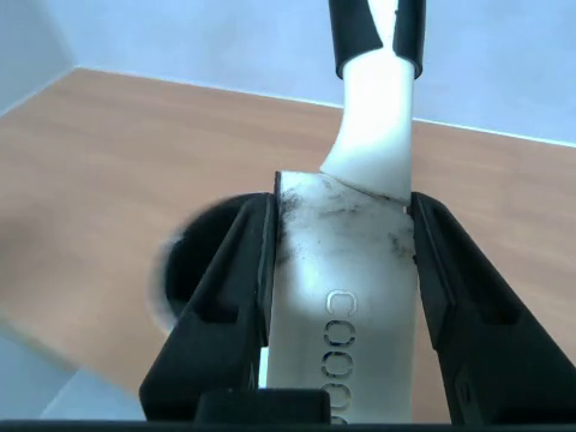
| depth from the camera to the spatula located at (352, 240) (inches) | 4.7 |
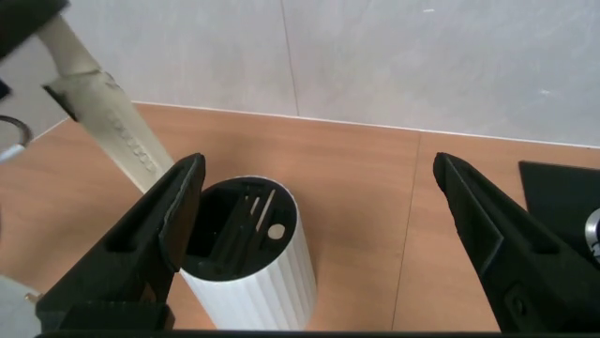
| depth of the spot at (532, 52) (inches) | 20.5 |
